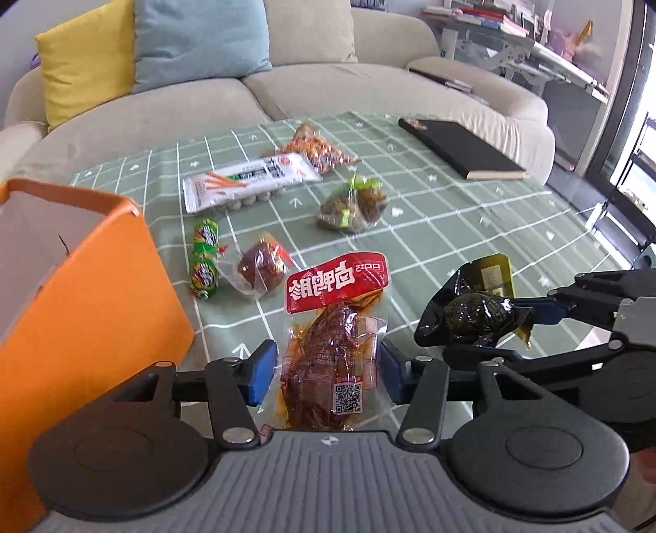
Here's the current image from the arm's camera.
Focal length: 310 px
The point at <405, 24> and the point at <247, 109>: which of them is farther from the lens? Answer in a sentence.
=> I think the point at <405, 24>.
How far does the camera sit from the point at <318, 128>, in centimeters? Tell me briefly.
=> Close to 47 centimeters.
Taking depth into account, what's the distance between the point at <197, 254> and the point at <378, 162>, in centimeters? Tell me briefly.
=> Roughly 27 centimeters.
